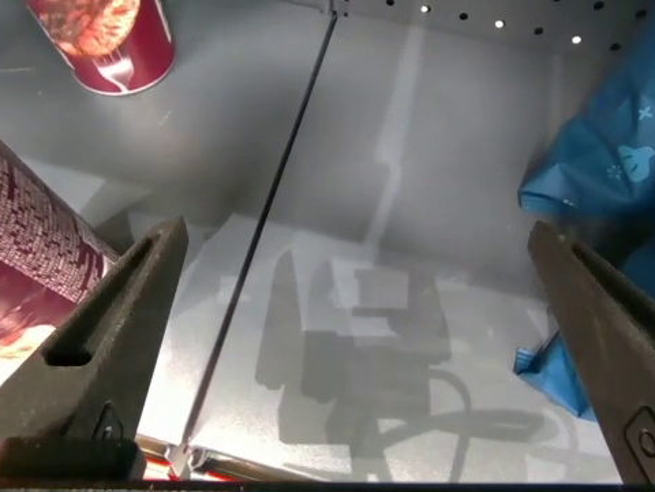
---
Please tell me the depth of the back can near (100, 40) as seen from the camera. In camera coordinates, the back can near (100, 40) has a depth of 27.7 centimetres.
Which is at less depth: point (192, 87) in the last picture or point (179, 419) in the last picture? For point (192, 87) in the last picture versus point (179, 419) in the last picture, closer to the camera is point (179, 419) in the last picture.
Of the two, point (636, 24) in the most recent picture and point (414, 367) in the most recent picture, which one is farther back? Of point (636, 24) in the most recent picture and point (414, 367) in the most recent picture, the camera is farther from point (636, 24) in the most recent picture.
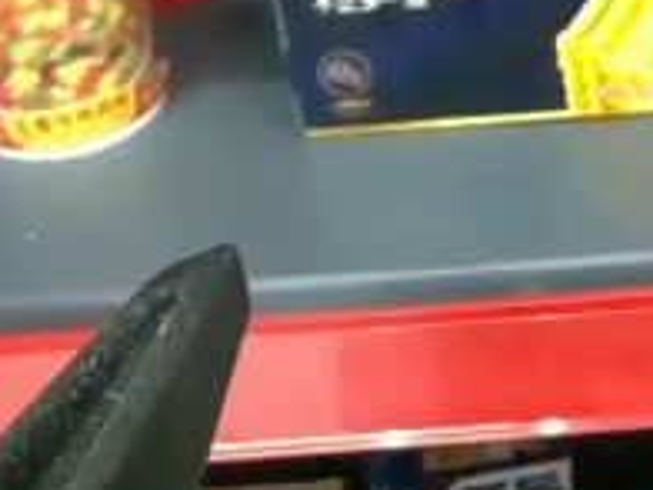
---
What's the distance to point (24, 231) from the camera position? Point (24, 231) lies at roughly 35.5 centimetres from the camera.
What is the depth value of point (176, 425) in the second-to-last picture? Point (176, 425) in the second-to-last picture has a depth from the camera of 22.8 centimetres.
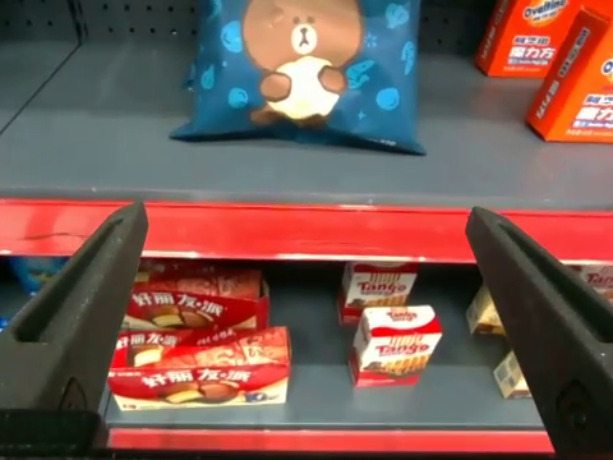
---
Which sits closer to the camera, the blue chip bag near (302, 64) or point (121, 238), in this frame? Of the blue chip bag near (302, 64) and point (121, 238), the lower depth value goes to point (121, 238).
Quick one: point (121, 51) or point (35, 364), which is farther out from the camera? Ranking point (35, 364) and point (121, 51) by depth, the farther comes out as point (121, 51).
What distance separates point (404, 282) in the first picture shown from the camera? The camera depth at point (404, 282) in the first picture shown is 26.1 centimetres.
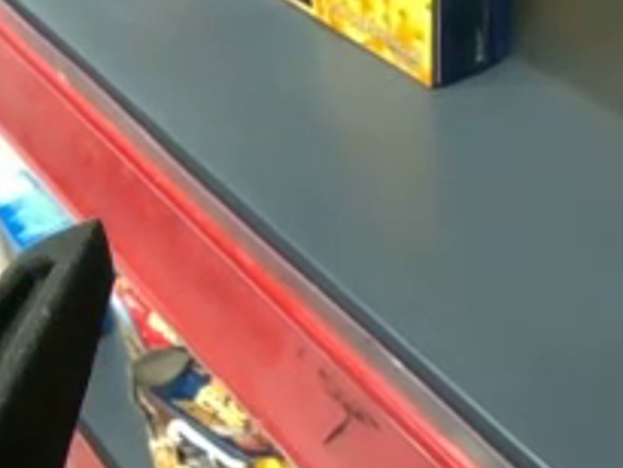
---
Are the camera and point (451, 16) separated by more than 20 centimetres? yes
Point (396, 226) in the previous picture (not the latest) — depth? Point (396, 226) in the previous picture (not the latest) has a depth from the camera of 31.0 centimetres.
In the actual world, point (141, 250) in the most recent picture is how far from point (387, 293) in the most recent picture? The distance separating point (141, 250) in the most recent picture and point (387, 293) in the most recent picture is roughly 11.7 centimetres.
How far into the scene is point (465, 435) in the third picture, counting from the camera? The photo places point (465, 435) in the third picture at a depth of 62.9 centimetres.
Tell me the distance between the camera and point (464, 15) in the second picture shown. The depth of point (464, 15) in the second picture shown is 34.8 centimetres.
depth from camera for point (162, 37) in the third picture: Point (162, 37) in the third picture lies at roughly 52.5 centimetres from the camera.
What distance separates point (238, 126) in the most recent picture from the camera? In camera coordinates, point (238, 126) in the most recent picture has a depth of 37.4 centimetres.
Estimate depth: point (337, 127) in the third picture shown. Seen from the camera, point (337, 127) in the third picture shown lies at a depth of 32.0 centimetres.
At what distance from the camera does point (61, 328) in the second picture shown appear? The distance between the lens and point (61, 328) in the second picture shown is 32.5 centimetres.
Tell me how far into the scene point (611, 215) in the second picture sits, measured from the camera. The estimated depth of point (611, 215) in the second picture from the camera is 31.8 centimetres.
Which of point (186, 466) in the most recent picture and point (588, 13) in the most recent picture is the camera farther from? Of point (186, 466) in the most recent picture and point (588, 13) in the most recent picture, the more remote from the camera is point (186, 466) in the most recent picture.
